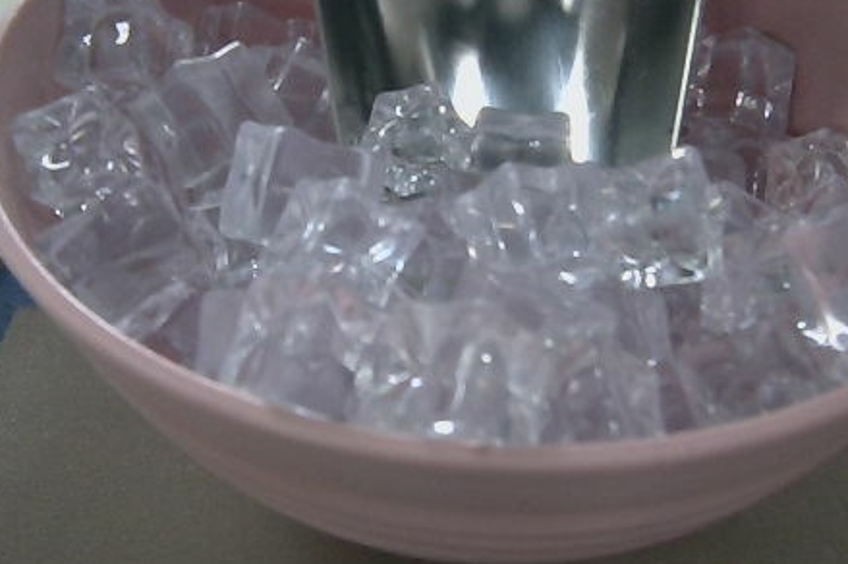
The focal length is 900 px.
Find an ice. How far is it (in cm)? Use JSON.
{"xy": [122, 39], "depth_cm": 19.6}
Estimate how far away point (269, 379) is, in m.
0.15
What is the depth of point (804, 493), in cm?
23.0
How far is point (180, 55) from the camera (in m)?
0.21
